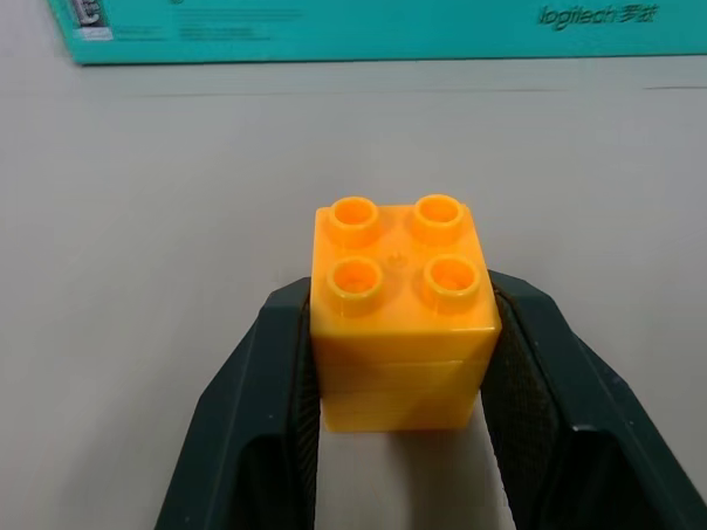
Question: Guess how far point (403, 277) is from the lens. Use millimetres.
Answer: 81 mm

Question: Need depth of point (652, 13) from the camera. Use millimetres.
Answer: 216 mm

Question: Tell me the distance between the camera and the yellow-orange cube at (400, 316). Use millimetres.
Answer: 76 mm

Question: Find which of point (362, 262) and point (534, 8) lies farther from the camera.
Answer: point (534, 8)

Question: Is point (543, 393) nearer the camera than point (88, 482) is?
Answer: yes

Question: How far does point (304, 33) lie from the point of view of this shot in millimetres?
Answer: 209 mm

